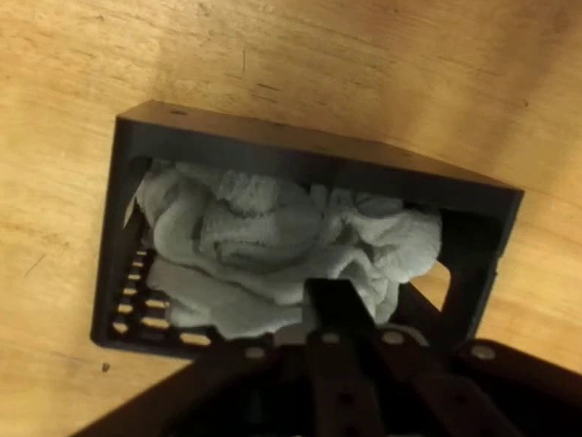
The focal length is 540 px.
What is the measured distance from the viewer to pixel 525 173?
1.094 feet

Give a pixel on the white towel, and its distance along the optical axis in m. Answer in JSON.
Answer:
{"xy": [252, 230], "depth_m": 0.207}

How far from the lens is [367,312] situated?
0.481 ft

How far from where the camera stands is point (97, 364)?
320 millimetres

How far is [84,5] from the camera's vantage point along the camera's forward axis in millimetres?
270

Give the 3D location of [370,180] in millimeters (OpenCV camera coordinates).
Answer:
(26, -12, 184)

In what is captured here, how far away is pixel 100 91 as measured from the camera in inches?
11.09

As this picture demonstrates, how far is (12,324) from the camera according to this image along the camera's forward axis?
0.305 metres

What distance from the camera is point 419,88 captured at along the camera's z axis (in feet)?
1.018

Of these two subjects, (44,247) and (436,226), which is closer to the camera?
(436,226)

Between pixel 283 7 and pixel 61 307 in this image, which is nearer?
pixel 283 7

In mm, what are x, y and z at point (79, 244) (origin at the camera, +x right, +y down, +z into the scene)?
(-121, 15, 300)

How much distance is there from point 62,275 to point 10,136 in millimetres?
82

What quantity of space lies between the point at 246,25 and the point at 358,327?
7.84 inches

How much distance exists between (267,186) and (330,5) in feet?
0.433

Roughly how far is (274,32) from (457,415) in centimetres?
23.7

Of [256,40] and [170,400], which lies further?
[256,40]

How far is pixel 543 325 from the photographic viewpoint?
0.362 meters
